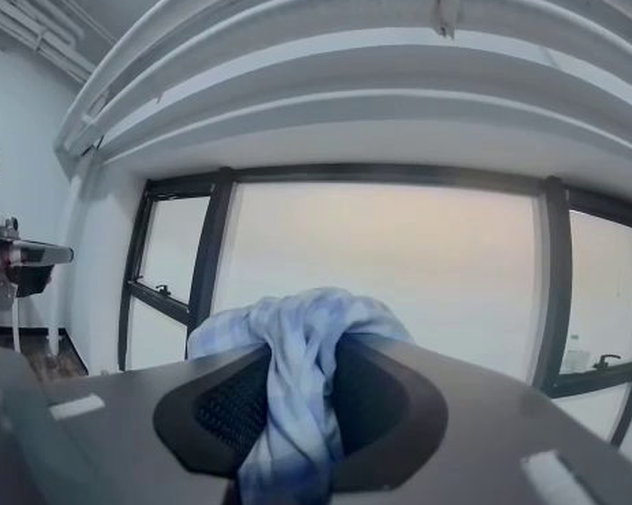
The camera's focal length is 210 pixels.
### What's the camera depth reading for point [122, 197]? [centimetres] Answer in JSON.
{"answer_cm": 117.3}

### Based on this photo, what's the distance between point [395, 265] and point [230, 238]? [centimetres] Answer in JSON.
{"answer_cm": 86.7}

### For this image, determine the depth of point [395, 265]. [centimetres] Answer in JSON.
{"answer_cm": 81.9}

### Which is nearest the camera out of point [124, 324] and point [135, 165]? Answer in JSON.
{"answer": "point [135, 165]"}

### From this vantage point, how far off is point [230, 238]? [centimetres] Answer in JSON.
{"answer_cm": 110.0}

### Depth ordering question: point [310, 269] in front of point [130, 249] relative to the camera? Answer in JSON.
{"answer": true}

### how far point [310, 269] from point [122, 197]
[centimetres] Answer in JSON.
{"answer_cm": 156.0}

